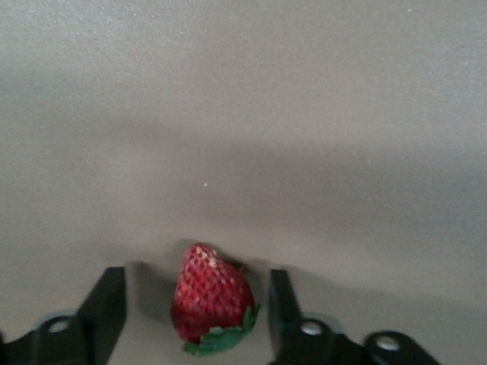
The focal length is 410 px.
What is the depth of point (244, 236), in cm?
16.0
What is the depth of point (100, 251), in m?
0.165
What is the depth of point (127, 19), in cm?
15.2
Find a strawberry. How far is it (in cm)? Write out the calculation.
Pixel: (215, 311)
Opposite edges: (202, 355), (226, 262)
Apparent span = sqrt((226 - 202)^2 + (355 - 262)^2) = 96 px
True span: about 3.3 cm
Distance from the camera = focal length * true span / apparent span = 410 * 3.3 / 96 = 14.1 cm
